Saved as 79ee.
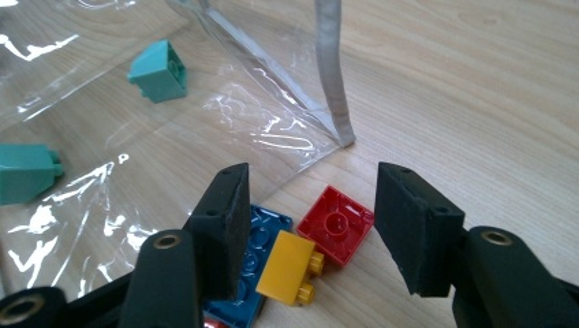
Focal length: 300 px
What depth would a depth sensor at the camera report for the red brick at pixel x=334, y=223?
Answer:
Close to 17 cm.
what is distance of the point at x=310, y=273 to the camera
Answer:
Maybe 15 cm.
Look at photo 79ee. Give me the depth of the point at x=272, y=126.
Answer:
Somewhere near 22 cm.
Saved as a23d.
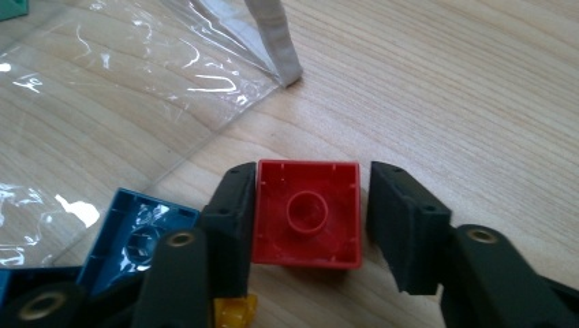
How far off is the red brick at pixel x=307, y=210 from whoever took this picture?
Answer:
About 9 cm.
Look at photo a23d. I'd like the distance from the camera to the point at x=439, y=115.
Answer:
About 12 cm from the camera.
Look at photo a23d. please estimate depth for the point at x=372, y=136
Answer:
Maybe 12 cm.
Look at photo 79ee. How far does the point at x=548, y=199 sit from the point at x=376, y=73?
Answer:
It's about 13 cm.
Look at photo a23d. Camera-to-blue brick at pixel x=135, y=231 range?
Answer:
Approximately 10 cm.
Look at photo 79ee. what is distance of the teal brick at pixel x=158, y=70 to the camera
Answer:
It's 22 cm away.
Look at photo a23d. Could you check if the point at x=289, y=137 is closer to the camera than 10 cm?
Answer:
no
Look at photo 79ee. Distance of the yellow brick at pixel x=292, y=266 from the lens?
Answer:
Its depth is about 14 cm.
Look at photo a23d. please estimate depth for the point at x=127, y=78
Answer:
Maybe 13 cm.
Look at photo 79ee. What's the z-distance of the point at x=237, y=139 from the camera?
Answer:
22 cm.
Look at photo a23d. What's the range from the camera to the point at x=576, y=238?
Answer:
Estimated at 10 cm.
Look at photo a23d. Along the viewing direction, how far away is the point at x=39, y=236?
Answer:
Roughly 11 cm.
